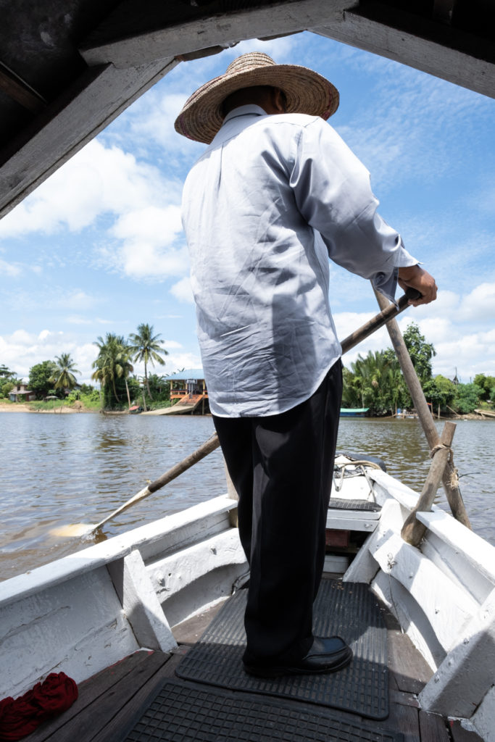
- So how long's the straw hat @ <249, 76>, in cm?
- The overall length of the straw hat @ <249, 76> works out to 41.5 centimetres.
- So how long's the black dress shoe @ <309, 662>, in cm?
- The overall length of the black dress shoe @ <309, 662> works out to 28.7 centimetres.
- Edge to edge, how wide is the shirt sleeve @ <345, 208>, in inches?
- The shirt sleeve @ <345, 208> is roughly 6.4 inches across.
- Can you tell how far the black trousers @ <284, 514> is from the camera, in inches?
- From the lens, the black trousers @ <284, 514> is about 60.3 inches away.
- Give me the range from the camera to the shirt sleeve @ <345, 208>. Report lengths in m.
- The shirt sleeve @ <345, 208> lies at roughly 1.448 metres from the camera.
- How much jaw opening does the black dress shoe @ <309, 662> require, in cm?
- The physical width of the black dress shoe @ <309, 662> comes out to 10.3 centimetres.
